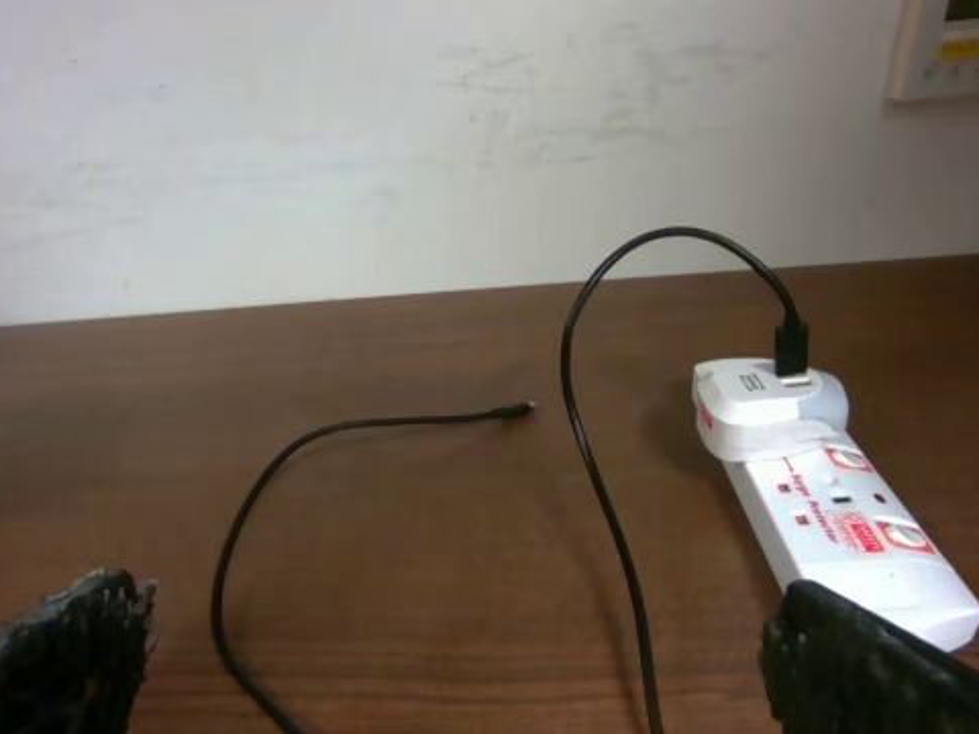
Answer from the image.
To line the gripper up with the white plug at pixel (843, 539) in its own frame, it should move 6.5 inches to the right and 4.6 inches down.
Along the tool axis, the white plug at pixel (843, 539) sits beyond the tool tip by 6.3 inches.
